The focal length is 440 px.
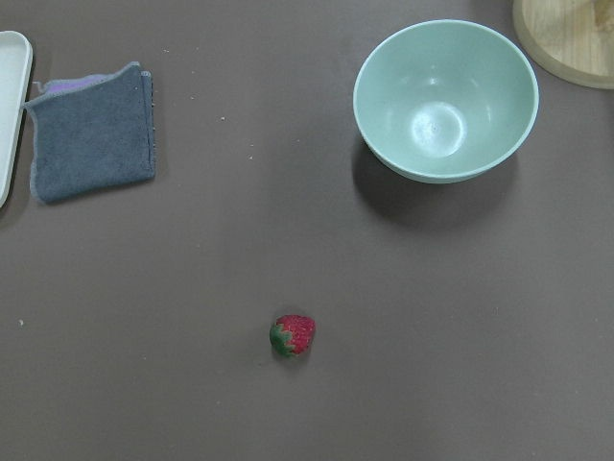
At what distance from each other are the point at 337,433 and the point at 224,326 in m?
0.123

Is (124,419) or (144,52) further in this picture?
(144,52)

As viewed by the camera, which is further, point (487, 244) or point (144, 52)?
point (144, 52)

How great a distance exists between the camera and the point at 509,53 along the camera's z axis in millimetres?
335

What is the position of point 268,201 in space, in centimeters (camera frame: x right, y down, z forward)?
(-3.6, -2.5, 39.3)

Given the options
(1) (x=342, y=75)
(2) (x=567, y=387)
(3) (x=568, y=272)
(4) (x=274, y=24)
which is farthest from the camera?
(4) (x=274, y=24)

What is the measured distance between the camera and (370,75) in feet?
1.157

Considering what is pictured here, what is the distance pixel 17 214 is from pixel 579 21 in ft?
1.790

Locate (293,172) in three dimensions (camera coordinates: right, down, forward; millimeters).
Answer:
(-14, -51, 397)

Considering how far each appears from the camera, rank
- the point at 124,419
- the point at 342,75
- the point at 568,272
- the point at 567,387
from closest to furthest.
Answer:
the point at 567,387, the point at 568,272, the point at 124,419, the point at 342,75

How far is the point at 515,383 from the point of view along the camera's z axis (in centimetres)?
32.2

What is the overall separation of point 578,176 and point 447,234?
114 mm

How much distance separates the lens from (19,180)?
1.459 ft

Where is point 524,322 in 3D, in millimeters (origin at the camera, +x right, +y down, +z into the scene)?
(162, 70, 332)

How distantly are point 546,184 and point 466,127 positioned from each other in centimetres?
7.8

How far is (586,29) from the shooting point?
0.375m

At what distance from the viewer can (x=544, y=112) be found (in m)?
0.373

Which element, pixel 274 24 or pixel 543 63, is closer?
pixel 543 63

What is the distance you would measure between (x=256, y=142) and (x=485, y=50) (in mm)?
207

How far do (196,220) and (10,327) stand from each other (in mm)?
196

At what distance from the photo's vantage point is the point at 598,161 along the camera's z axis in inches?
13.95

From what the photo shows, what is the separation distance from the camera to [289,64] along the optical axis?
0.428 meters

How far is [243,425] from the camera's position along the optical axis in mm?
346
